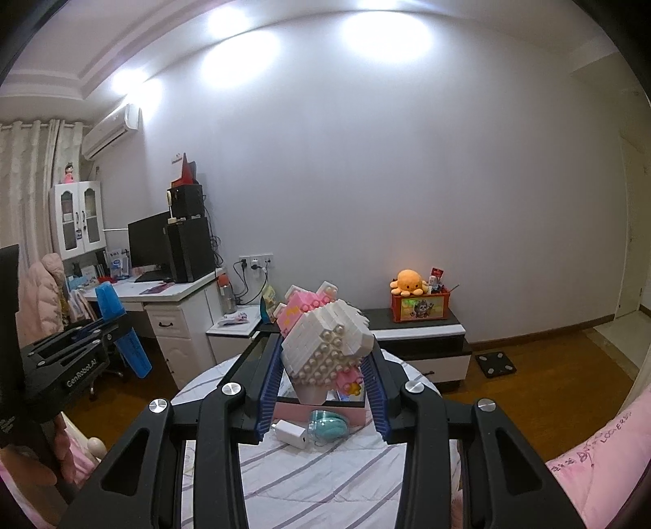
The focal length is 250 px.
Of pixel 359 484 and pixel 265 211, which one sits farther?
pixel 265 211

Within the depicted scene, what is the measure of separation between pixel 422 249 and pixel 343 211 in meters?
0.534

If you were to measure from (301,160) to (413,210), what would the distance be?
73.5cm

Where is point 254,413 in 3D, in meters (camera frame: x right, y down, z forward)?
(-0.020, 0.041, 0.067)

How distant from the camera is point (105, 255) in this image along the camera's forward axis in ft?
5.942

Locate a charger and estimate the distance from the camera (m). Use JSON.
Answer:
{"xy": [291, 433], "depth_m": 0.333}

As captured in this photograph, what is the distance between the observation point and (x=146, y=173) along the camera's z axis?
155.4 cm

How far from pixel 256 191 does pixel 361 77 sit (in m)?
1.011

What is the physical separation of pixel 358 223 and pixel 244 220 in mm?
722

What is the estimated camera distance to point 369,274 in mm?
1526

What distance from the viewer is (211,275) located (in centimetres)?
149.2

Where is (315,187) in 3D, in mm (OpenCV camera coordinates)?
(-29, -545, 1423)

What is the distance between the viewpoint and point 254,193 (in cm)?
148.2

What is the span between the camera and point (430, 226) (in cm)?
138.8

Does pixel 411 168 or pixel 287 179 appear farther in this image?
pixel 287 179

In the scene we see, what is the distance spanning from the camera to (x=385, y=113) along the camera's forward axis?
1.232 metres

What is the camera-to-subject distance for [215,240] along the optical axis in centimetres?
161.1

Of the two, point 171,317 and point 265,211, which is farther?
point 265,211
